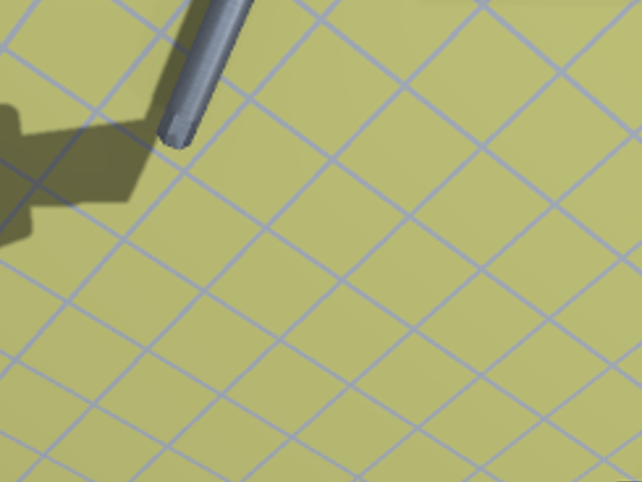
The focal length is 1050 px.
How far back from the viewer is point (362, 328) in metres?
0.330

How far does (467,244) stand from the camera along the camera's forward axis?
313mm

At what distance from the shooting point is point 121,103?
0.284m

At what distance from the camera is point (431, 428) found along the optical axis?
0.354 metres

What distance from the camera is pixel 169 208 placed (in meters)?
0.303

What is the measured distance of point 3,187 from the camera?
297mm

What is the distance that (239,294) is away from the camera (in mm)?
321

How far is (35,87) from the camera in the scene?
280mm
